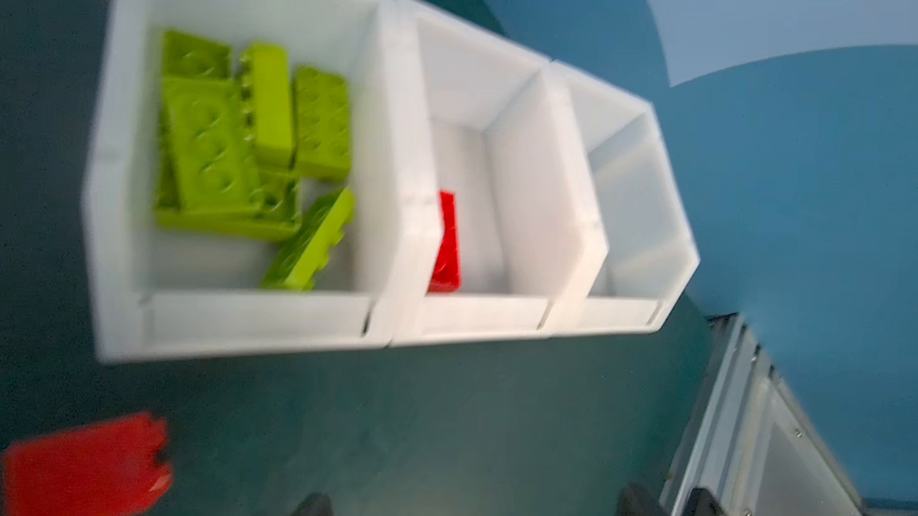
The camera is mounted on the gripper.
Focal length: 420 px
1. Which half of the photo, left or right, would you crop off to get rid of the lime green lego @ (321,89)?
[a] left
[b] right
[a] left
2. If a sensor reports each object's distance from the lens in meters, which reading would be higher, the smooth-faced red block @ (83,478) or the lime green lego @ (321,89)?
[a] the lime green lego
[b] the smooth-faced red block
[a] the lime green lego
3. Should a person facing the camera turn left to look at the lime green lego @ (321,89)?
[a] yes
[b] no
[b] no
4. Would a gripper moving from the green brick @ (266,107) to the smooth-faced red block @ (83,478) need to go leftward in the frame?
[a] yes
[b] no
[a] yes
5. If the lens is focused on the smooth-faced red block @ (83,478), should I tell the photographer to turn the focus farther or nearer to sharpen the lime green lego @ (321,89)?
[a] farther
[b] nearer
[a] farther
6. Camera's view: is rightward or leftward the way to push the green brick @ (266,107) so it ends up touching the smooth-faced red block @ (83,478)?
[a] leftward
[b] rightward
[a] leftward
